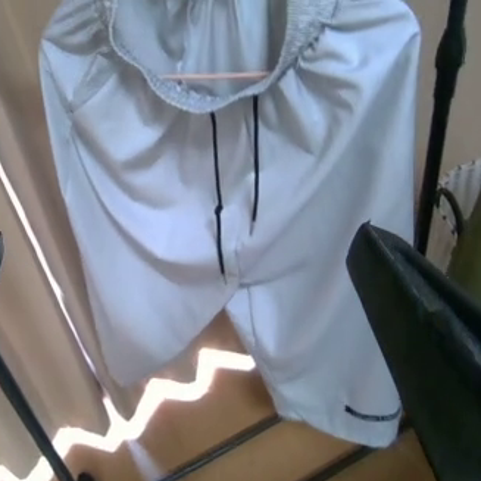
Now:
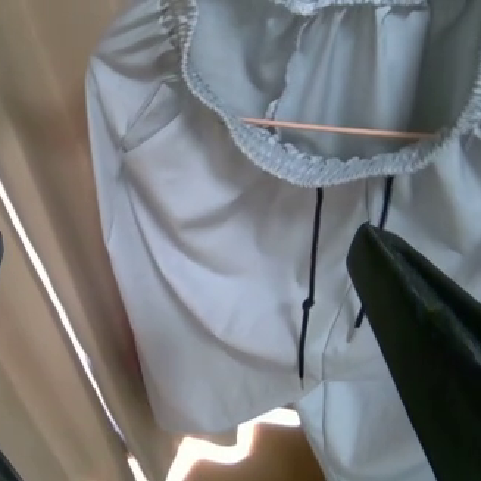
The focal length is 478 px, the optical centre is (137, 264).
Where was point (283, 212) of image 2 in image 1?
[195, 144]
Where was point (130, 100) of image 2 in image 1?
[74, 71]
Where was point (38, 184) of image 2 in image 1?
[18, 144]
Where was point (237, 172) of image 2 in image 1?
[159, 116]
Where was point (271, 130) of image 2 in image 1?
[179, 82]
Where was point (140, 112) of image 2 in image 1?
[83, 80]
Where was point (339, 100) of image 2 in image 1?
[222, 57]
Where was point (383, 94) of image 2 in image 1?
[247, 47]
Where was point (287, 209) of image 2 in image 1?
[198, 141]
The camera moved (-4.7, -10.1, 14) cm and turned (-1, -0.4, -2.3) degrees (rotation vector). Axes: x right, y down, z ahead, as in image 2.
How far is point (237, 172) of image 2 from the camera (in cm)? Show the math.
Match in image 1: (159, 116)
Lens distortion: small
Without the rotation = (159, 116) rotated by (1, 0.4, 2.3) degrees = (169, 108)
Disparity in x = 169 - 237 = -68 px
Pixels from centre = 169 - 137 = 32 px
Depth = (focal length · move right - pixels from centre · move ahead) / disparity = (478 · (-4.7) - 32 · 14) / (-68) = (-2246.6 - 448) / (-68) = -2694.6 / (-68) = 39.6 cm
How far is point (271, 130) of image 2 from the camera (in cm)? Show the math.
Match in image 1: (179, 82)
Lens distortion: small
Without the rotation = (179, 82) rotated by (1, 0.4, 2.3) degrees = (190, 74)
Disparity in x = 190 - 271 = -81 px
Pixels from centre = 190 - 137 = 53 px
Depth = (focal length · move right - pixels from centre · move ahead) / disparity = (478 · (-4.7) - 53 · 14) / (-81) = (-2246.6 - 742) / (-81) = -2988.6 / (-81) = 36.9 cm
